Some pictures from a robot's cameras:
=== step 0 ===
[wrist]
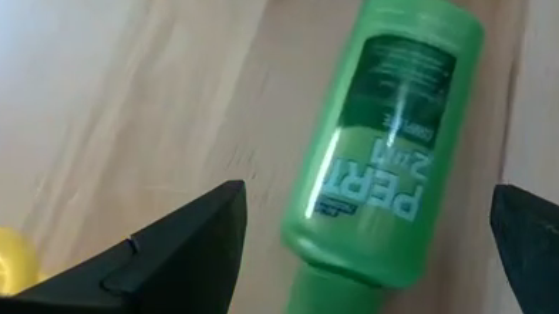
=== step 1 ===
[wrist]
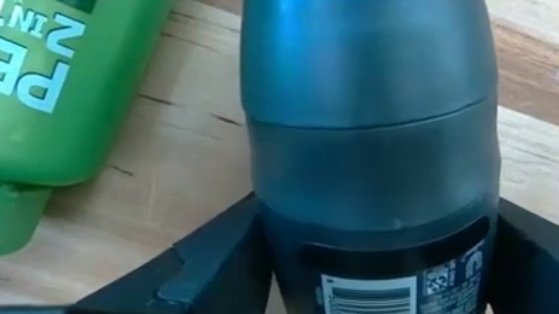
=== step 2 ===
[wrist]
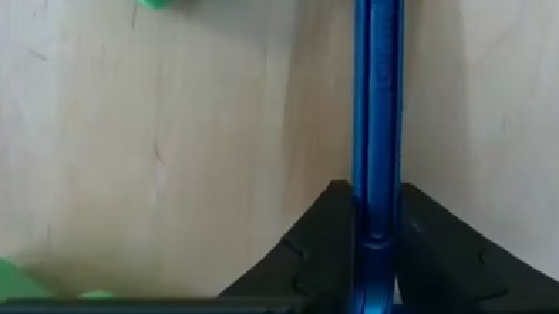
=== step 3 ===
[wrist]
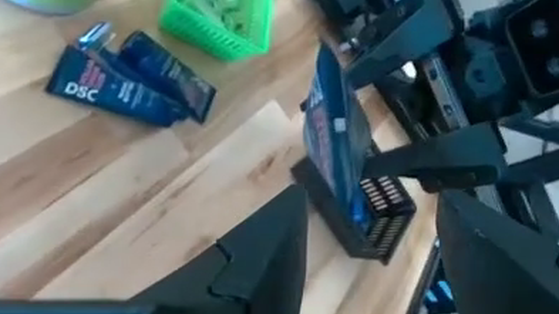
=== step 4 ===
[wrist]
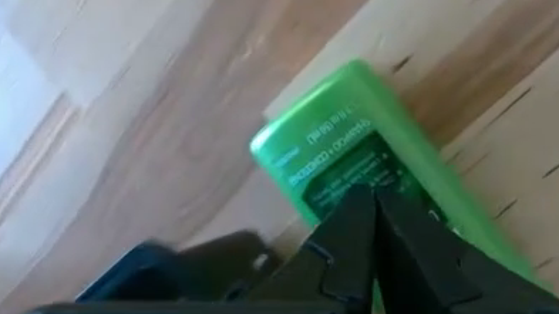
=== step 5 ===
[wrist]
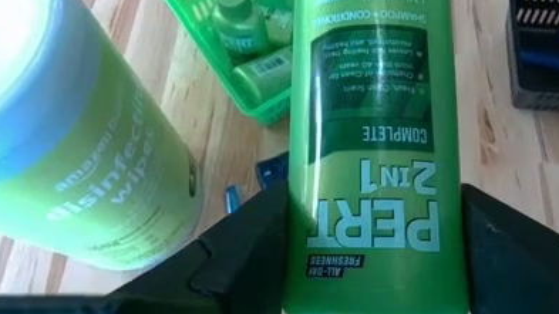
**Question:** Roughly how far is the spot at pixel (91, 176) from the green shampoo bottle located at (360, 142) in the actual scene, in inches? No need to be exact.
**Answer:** 6 inches.

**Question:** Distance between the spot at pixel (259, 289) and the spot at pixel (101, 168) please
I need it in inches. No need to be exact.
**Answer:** 6 inches.

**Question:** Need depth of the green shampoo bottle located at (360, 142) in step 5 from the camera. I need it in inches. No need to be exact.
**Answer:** 4 inches.

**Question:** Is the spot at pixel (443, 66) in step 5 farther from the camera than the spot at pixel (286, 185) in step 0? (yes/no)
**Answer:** No.

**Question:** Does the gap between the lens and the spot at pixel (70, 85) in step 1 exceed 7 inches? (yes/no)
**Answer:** No.

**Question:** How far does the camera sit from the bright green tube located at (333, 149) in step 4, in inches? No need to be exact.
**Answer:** 4 inches.

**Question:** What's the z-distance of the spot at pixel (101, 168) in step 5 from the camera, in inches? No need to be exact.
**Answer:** 9 inches.

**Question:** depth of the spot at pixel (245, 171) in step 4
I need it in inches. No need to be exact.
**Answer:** 6 inches.

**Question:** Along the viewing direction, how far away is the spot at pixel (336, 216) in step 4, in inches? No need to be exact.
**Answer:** 3 inches.

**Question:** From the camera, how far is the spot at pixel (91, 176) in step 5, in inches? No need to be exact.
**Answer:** 9 inches.

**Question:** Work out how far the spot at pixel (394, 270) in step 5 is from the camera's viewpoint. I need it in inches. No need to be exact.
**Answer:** 3 inches.

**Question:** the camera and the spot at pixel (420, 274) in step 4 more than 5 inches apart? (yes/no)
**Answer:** No.

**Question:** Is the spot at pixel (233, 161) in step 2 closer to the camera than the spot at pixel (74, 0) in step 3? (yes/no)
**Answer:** Yes.

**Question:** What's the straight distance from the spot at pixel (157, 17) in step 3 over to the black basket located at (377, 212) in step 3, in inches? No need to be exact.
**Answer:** 14 inches.

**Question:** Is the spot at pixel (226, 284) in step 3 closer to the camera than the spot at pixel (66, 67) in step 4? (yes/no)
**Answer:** Yes.

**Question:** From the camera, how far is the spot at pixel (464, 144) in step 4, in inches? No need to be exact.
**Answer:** 5 inches.

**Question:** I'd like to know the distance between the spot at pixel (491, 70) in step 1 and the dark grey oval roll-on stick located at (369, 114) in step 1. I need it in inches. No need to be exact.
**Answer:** 1 inch.

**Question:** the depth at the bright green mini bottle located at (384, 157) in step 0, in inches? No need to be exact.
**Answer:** 5 inches.

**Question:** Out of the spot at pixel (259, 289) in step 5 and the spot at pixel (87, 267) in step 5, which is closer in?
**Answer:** The spot at pixel (259, 289) in step 5.

